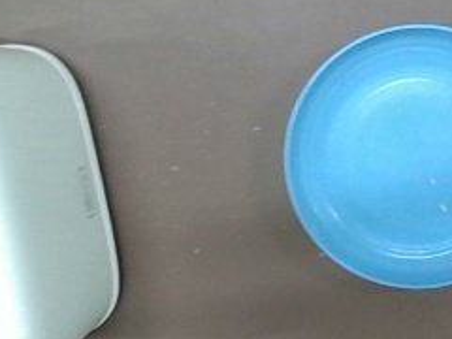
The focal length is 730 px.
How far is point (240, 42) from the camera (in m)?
0.555
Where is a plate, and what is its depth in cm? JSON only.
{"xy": [417, 136], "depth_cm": 55.4}
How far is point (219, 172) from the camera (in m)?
0.572
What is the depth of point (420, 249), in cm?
56.6
